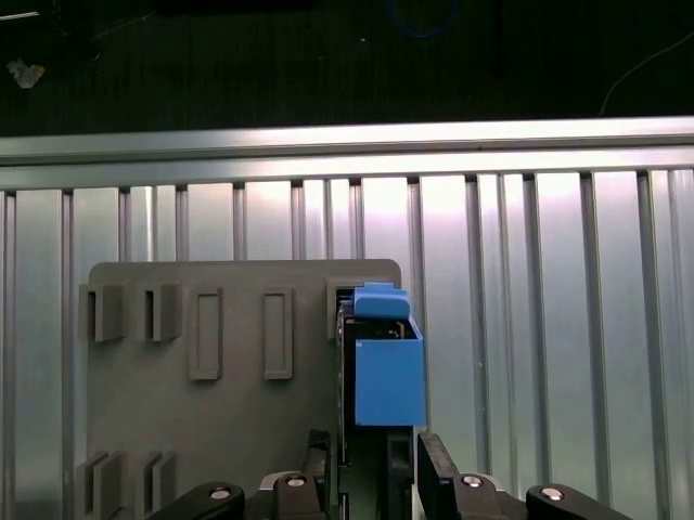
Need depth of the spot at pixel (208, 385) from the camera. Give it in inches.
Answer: about 11.0in
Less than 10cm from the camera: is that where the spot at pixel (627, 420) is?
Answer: no
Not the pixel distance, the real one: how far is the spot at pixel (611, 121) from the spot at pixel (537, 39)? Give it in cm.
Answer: about 101.5cm
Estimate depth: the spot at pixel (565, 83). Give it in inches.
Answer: about 43.9in
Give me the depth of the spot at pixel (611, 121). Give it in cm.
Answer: about 29.3cm
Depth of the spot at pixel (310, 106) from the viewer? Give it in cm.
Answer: about 110.3cm
